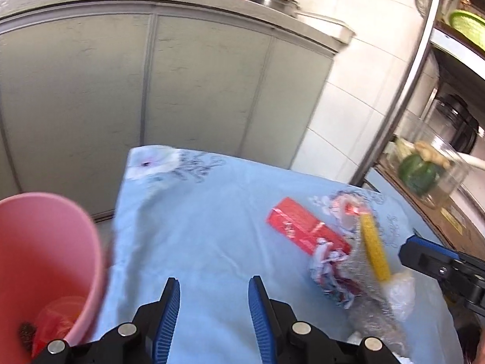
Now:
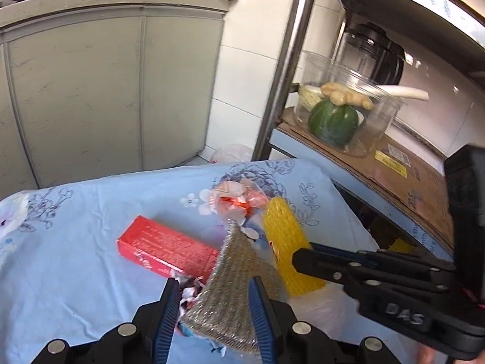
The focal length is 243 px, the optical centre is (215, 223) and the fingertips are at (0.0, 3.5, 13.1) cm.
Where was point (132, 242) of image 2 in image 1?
[286, 213]
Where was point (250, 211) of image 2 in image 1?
[358, 222]
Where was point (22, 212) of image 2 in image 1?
[173, 161]
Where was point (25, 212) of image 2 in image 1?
[177, 162]
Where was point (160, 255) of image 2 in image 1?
[307, 229]
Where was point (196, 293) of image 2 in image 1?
[340, 256]
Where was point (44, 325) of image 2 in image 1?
[191, 257]
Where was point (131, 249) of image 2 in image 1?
[283, 218]
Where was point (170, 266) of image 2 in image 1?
[313, 238]
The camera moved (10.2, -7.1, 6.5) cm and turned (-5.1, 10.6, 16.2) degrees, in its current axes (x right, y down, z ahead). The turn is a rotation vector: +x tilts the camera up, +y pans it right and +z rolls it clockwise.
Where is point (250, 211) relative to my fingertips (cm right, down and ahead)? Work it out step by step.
Match in image 1: (358, 222)
Lens distortion: too large to triangulate
Estimated depth: about 29.5 cm
Right of the camera = (x - centre x) * depth / focal length = (250 - 215) * 29.5 / 243 = 4.2 cm
Down from the camera = (y - centre y) * depth / focal length = (211 - 223) * 29.5 / 243 = -1.5 cm
Offset = (right, down, depth) - fingertips = (4.2, -1.5, 29.5) - (0.0, 3.5, 13.1) = (4.2, -5.0, 16.4) cm
If I closed now, would that point be between the fingertips? no
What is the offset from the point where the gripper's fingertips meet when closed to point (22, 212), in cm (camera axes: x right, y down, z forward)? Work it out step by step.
Match in image 1: (173, 161)
Lens distortion: too large to triangulate
Estimated depth: about 23.4 cm
Right of the camera: about -24.3 cm
Down from the camera: about -1.4 cm
Offset = (right, down, depth) - fingertips = (-24.3, -1.4, 23.4) - (0.0, 3.5, 13.1) = (-24.3, -4.9, 10.3) cm
If I closed now, would that point be between the fingertips? no
